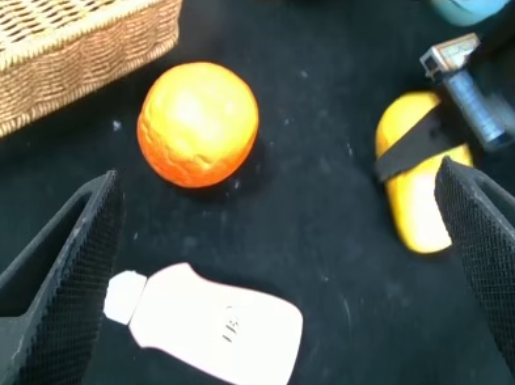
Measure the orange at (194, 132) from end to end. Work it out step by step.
Physical size ≈ 7.3 cm
Endpoints: (173, 182), (222, 68)
Size in pixels = √((222 − 173)² + (182 − 68)²) = 124 px
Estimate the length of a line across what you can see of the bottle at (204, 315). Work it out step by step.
Physical size ≈ 4.5 cm
Endpoints: (187, 362), (217, 283)
Size in pixels = √((217 − 187)² + (362 − 283)²) = 85 px
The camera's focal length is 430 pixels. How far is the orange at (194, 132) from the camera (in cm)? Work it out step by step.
Depth = focal length × physical size / size in pixels = 430 × 7.3 / 124 = 25.3 cm
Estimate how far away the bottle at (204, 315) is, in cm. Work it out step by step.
Depth = focal length × physical size / size in pixels = 430 × 4.5 / 85 = 22.8 cm
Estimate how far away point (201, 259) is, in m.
0.272
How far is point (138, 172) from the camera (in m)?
0.281
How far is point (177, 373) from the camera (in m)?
0.246
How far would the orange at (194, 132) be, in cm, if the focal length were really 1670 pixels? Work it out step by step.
Depth = focal length × physical size / size in pixels = 1670 × 7.3 / 124 = 98.3 cm
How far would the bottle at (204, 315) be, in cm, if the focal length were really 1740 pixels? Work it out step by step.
Depth = focal length × physical size / size in pixels = 1740 × 4.5 / 85 = 92.1 cm
